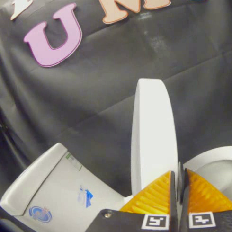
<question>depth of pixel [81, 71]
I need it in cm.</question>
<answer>Looks like 67.9 centimeters.</answer>
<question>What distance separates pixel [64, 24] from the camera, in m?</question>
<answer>Roughly 0.629 meters.</answer>
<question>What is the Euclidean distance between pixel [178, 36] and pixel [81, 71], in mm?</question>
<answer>They're about 486 millimeters apart.</answer>
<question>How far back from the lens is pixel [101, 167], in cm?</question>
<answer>About 77.0 centimeters.</answer>
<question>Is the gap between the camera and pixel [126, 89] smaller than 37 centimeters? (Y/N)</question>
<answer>N</answer>
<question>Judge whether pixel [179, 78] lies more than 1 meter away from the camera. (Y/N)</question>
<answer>N</answer>
